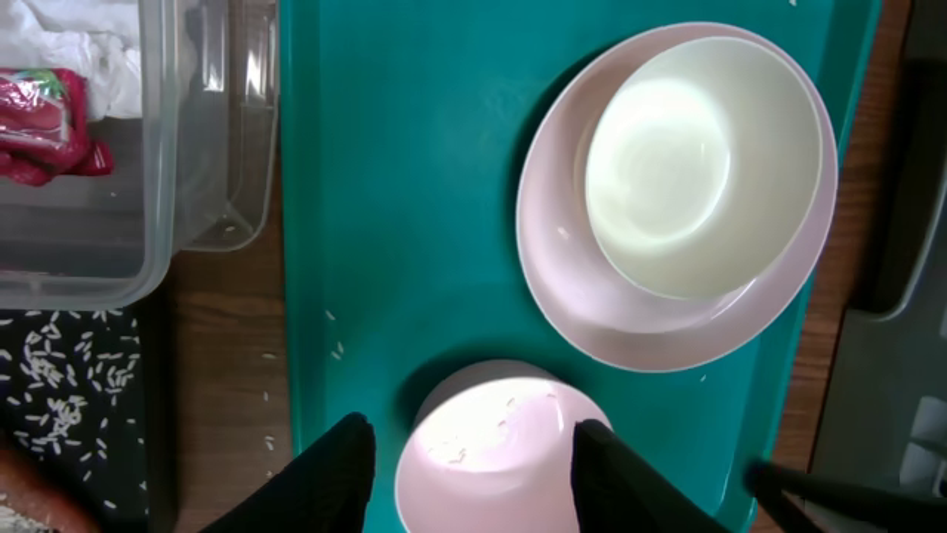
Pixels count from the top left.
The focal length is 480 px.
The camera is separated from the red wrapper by 0.185 metres.
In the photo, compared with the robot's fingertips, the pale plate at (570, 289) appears higher.
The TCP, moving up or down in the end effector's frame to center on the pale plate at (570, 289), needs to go 0.060 metres down.
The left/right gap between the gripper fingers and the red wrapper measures 0.168 metres to the left.
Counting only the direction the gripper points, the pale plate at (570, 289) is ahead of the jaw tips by 0.171 metres.
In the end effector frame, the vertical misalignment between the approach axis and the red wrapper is 0.040 metres up.
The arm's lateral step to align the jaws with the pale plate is 0.055 metres to the right.
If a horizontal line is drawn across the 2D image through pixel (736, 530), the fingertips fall above it.
